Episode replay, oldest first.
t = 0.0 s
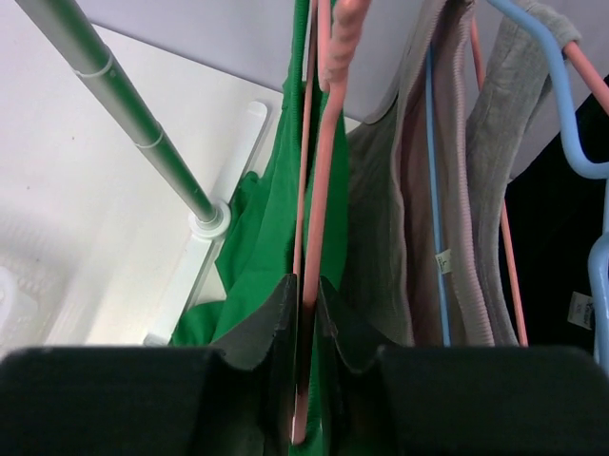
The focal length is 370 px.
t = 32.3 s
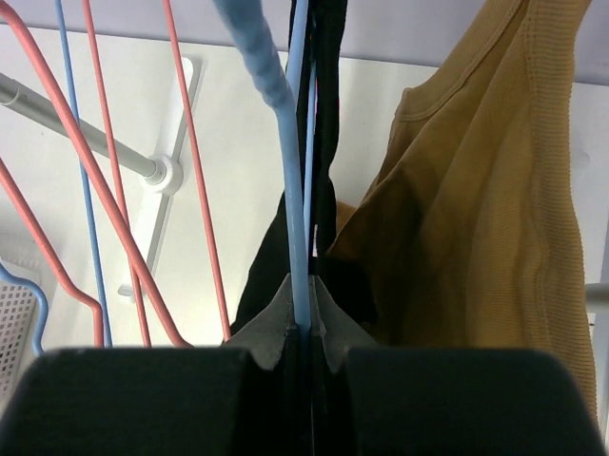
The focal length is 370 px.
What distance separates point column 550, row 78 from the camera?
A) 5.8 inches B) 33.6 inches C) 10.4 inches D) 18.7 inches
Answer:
A
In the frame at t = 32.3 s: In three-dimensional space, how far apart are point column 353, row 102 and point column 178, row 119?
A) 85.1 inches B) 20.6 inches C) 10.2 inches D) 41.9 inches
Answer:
C
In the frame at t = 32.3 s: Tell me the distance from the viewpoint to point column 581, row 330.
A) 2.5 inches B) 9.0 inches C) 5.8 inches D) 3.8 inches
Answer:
C
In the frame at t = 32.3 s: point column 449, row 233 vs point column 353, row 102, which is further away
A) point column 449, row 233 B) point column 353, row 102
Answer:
B
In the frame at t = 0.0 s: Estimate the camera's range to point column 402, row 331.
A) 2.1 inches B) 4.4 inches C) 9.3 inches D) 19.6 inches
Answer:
C
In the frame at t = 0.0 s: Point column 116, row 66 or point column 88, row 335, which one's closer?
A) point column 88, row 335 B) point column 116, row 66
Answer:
B
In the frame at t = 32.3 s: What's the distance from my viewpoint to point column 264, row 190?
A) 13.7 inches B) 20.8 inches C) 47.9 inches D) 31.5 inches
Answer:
B
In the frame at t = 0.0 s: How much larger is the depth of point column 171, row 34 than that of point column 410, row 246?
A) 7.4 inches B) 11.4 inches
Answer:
B
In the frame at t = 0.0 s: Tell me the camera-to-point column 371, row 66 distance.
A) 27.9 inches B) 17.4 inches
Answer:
B
